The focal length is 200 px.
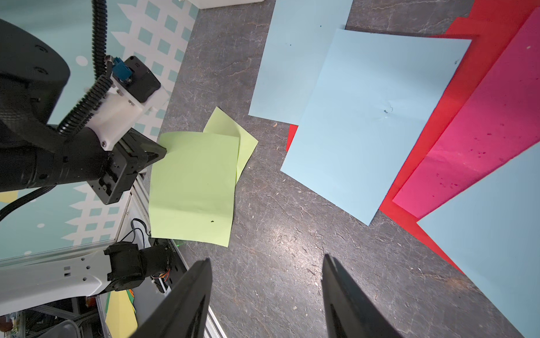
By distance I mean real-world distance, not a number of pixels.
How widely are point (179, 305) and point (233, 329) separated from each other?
0.393 metres

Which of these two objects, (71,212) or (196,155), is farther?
(71,212)

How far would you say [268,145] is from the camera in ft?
1.162

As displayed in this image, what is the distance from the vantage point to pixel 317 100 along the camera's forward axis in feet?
1.005

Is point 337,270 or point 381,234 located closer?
point 337,270

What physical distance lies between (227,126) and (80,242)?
2.228ft

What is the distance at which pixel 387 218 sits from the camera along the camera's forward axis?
24.7cm

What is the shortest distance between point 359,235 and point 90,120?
342 millimetres

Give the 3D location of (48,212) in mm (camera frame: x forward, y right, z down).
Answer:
(535, -637, 118)

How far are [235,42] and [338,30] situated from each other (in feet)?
0.752

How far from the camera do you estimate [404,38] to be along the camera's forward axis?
24.5cm

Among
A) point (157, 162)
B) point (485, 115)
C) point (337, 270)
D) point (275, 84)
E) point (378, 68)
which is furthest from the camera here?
point (275, 84)

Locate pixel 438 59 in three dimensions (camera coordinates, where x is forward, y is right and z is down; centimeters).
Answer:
(22.7, 19.1, -11.6)

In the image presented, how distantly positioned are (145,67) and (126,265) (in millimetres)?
394

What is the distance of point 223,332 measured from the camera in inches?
15.20

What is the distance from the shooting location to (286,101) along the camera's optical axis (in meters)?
0.339

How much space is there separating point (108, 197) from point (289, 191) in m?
0.246

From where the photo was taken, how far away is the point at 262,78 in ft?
1.225

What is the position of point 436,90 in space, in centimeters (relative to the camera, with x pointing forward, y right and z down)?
(22.6, 18.8, -8.3)

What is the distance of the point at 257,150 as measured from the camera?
1.209 ft

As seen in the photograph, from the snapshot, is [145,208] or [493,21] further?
[145,208]

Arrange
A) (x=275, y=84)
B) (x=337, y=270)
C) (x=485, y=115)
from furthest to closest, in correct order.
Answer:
(x=275, y=84), (x=485, y=115), (x=337, y=270)

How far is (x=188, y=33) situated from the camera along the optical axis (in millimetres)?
571
